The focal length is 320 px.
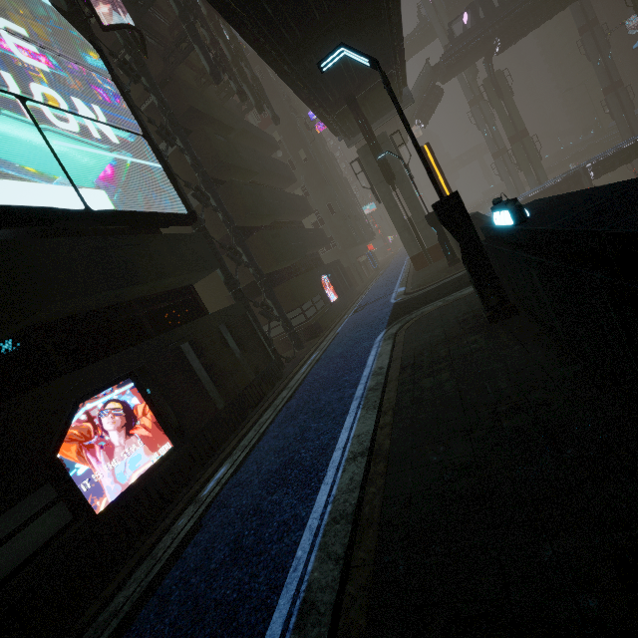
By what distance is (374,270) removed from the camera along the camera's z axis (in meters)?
42.9

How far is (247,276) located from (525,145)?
4418 cm

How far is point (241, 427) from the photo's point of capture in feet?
31.4

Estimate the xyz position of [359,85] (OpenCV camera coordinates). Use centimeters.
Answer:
(223, -1293, 1764)

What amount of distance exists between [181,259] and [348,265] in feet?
83.2

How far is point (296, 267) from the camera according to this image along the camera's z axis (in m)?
22.6

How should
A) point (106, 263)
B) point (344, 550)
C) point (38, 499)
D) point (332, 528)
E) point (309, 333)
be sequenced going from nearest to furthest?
point (344, 550)
point (332, 528)
point (38, 499)
point (106, 263)
point (309, 333)

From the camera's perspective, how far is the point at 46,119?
8.18 metres

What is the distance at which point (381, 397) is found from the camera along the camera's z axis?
22.3ft

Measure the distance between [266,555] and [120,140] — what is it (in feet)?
39.7

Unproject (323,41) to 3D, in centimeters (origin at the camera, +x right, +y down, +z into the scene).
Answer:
(18, -1121, 1288)

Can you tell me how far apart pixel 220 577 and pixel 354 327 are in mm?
11771

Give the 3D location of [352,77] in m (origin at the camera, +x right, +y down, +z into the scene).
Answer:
(1.73, -12.50, 16.50)

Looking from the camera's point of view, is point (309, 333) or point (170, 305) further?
point (309, 333)

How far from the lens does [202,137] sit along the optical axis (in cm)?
1641

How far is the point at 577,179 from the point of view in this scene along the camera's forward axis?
33219 millimetres

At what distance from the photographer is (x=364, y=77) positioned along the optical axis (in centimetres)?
1711

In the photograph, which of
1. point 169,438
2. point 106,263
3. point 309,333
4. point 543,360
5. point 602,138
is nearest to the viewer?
point 543,360

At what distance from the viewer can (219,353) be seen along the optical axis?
33.8ft

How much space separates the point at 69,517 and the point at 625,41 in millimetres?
124518

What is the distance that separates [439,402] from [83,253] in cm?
869

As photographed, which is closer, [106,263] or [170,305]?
[106,263]
